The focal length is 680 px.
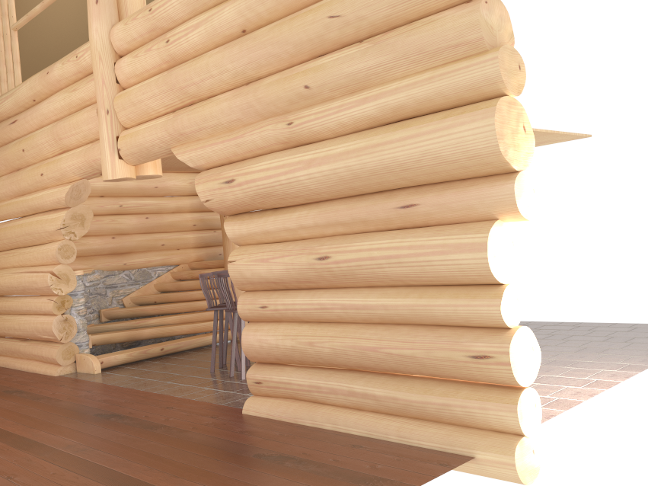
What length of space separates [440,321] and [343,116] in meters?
1.84

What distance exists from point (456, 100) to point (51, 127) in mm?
6636

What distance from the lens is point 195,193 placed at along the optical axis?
43.1 ft

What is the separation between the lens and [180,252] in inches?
503

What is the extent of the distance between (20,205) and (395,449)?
25.9 feet

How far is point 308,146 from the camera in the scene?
5.89 m

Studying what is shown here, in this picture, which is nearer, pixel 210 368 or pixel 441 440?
pixel 441 440

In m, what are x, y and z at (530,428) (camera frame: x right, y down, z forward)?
(1.41, 1.27, 4.67)

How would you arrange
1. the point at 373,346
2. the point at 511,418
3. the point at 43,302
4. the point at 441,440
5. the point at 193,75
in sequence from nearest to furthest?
the point at 511,418 < the point at 441,440 < the point at 373,346 < the point at 193,75 < the point at 43,302

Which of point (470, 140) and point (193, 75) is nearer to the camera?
point (470, 140)

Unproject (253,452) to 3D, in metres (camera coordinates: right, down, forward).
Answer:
(-0.55, 1.64, 5.27)

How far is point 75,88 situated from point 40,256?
274 cm

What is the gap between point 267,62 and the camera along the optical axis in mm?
6200

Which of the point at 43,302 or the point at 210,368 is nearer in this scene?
the point at 210,368

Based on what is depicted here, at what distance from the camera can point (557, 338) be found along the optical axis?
30.5 ft

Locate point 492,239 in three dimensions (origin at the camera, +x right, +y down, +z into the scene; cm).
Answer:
(115, -2, 467)

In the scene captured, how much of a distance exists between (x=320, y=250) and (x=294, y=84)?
146 cm

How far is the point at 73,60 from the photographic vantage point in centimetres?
887

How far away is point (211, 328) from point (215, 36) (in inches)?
241

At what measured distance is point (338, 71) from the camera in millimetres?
5494

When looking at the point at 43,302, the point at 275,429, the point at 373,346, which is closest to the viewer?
the point at 373,346

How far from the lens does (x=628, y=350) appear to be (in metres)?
8.06

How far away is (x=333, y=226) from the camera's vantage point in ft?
19.1
